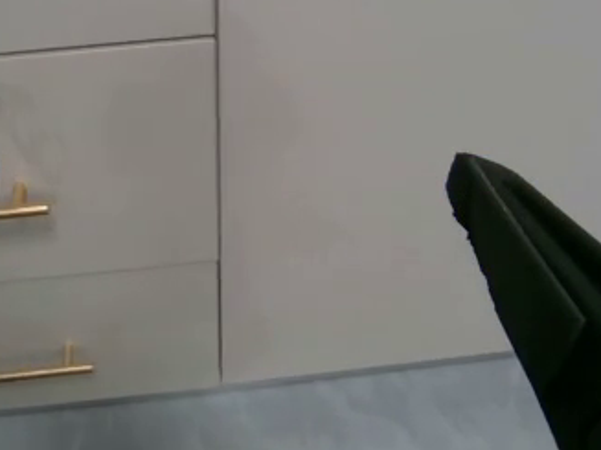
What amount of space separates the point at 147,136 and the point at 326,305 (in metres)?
0.292

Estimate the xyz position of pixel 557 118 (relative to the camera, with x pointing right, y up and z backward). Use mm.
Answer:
(197, 85, -510)

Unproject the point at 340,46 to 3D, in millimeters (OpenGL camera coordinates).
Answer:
(26, 118, -403)

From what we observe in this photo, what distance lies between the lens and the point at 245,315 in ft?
1.997

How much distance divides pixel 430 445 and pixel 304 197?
0.430m

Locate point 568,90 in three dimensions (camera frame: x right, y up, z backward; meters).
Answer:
(0.197, 0.102, -0.489)

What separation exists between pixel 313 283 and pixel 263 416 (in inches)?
10.01

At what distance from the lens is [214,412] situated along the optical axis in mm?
757

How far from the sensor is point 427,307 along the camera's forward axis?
26.87 inches

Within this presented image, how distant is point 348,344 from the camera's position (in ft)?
2.302

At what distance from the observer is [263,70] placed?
400mm

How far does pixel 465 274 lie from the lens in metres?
0.649

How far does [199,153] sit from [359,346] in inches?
14.12

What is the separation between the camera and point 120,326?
0.575m

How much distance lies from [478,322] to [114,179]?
47.3 centimetres

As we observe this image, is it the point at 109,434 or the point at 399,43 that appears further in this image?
the point at 109,434

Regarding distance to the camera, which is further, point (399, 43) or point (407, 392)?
point (407, 392)

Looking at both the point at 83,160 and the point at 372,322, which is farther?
the point at 372,322

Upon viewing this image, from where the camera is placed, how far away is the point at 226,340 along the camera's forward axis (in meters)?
0.636

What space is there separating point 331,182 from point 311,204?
0.091ft

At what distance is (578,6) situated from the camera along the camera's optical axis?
16.94 inches
